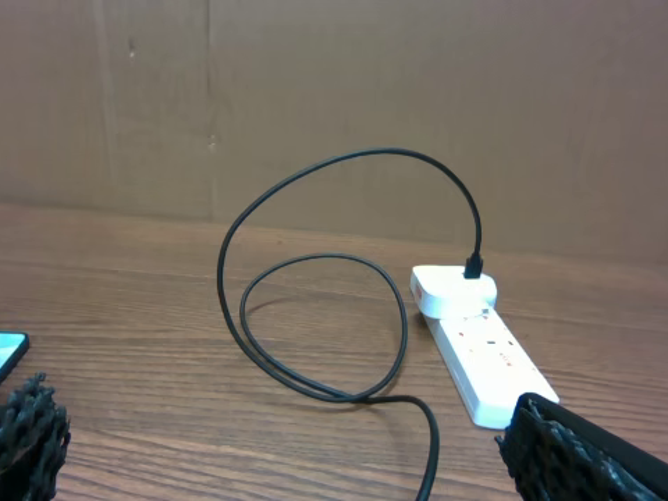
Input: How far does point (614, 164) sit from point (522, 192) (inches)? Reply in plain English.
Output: Straight-line distance, point (522, 192) to point (614, 164): 4 inches.
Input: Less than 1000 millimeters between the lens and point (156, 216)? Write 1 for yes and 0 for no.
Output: 1
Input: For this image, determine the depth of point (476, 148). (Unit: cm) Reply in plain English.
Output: The depth of point (476, 148) is 58 centimeters.
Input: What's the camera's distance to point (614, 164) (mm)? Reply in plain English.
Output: Point (614, 164) appears at a camera distance of 586 millimeters.
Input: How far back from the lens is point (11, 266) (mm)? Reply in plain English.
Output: The range from the camera to point (11, 266) is 470 millimeters.
